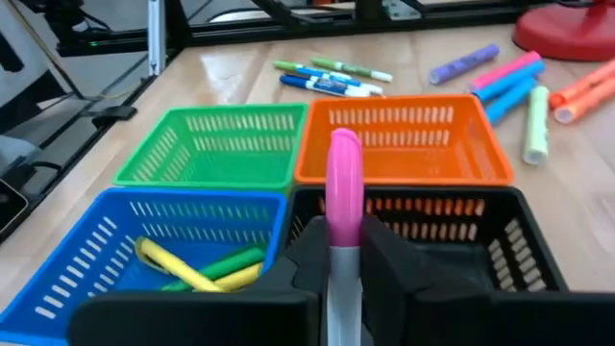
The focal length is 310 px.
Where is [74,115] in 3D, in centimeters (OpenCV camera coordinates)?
(-153.9, -38.5, 203.1)

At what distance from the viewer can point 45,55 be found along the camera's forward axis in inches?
80.92

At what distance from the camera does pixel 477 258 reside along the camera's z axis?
22.7cm

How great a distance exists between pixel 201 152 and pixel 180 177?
0.038 m

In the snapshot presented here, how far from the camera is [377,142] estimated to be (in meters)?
0.317

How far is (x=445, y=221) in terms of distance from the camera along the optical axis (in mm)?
224

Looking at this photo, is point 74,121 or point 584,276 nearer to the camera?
point 584,276

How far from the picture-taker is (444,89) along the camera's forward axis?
1.273 feet

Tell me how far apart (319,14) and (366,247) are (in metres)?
0.563

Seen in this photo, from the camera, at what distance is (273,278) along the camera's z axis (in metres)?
0.064

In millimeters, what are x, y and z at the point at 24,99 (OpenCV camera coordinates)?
(-1778, -468, 1937)

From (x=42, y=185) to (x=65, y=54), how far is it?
431 mm

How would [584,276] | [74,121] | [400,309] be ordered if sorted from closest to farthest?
1. [400,309]
2. [584,276]
3. [74,121]

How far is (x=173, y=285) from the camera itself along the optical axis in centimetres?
22.7

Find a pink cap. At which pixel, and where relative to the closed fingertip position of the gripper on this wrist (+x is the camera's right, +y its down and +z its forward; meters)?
[344, 183], offset (0.001, -0.016, -0.005)

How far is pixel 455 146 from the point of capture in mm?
298

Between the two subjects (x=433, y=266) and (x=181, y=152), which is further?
(x=181, y=152)

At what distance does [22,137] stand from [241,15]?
206.2 centimetres
